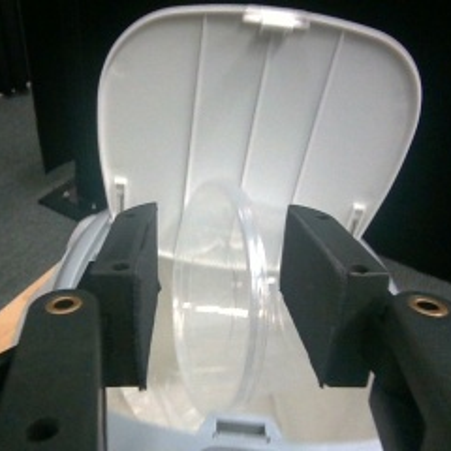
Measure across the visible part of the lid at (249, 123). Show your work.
Real size ≈ 16.8 cm
Edges: (98, 138), (418, 108)
Size in pixels = √((418 − 98)² + (138 − 108)²) = 321 px
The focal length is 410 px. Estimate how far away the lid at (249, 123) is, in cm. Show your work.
Depth = focal length × real size / size in pixels = 410 × 16.8 / 321 = 21.5 cm
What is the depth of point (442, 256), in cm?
118.9
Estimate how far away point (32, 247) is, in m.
1.382
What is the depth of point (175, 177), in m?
0.237
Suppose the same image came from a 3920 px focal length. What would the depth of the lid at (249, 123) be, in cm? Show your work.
Depth = focal length × real size / size in pixels = 3920 × 16.8 / 321 = 205.2 cm
